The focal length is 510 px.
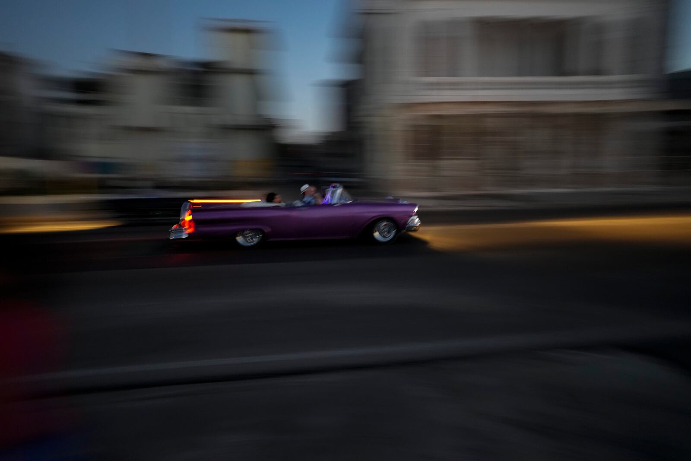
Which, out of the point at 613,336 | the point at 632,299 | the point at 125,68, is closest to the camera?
the point at 613,336

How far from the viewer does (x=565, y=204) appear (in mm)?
17750

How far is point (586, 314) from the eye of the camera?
16.1 feet

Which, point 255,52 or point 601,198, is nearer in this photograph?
point 601,198

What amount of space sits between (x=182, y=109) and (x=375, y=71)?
346 inches

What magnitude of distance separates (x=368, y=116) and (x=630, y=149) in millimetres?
11453

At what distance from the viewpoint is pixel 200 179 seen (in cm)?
2242

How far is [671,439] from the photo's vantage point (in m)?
2.80

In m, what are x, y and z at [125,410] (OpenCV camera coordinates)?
(-1.37, 1.12, 3.19)

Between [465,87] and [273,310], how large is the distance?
17171mm

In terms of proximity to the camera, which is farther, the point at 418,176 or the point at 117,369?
the point at 418,176

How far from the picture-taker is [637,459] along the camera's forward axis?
263 cm

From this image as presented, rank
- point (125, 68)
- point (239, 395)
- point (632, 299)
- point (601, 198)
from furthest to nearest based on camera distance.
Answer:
1. point (125, 68)
2. point (601, 198)
3. point (632, 299)
4. point (239, 395)

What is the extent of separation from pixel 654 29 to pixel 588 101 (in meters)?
3.61

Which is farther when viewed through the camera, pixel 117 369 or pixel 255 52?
pixel 255 52

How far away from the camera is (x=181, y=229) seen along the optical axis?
8.32 m

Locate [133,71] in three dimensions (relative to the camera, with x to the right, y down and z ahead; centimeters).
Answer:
(-940, -704, 2277)

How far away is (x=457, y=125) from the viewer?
65.3 ft

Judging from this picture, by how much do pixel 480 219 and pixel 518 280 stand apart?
274 inches

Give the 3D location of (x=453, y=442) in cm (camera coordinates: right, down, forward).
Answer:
(59, 116, 282)

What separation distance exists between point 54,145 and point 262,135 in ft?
32.4

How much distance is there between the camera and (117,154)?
22922 millimetres

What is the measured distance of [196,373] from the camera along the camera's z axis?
371 centimetres
